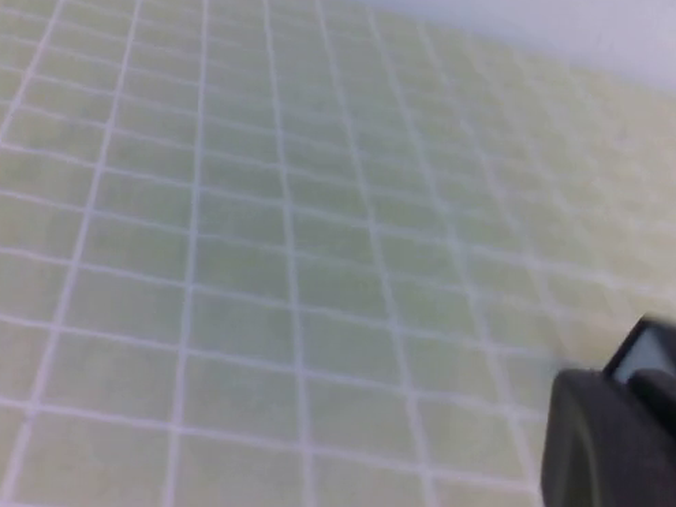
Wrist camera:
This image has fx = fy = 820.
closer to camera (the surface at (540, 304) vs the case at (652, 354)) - the case at (652, 354)
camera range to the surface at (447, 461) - 343 mm
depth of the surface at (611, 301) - 493 mm
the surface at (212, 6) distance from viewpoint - 723 mm
